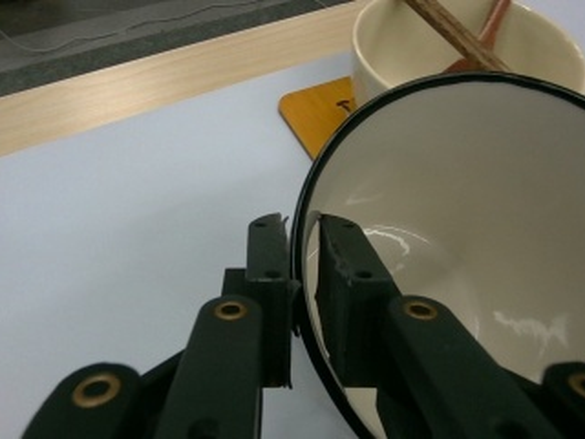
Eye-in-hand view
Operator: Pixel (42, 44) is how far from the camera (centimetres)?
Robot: approx. 134.8 centimetres
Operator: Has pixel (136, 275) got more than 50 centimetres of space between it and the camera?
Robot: no
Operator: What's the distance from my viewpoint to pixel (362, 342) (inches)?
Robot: approx. 2.9 inches
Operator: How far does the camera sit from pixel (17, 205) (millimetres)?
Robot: approx. 220 millimetres
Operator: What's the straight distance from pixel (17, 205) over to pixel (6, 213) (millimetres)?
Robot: approx. 7 millimetres
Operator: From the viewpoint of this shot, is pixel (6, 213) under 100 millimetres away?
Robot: no
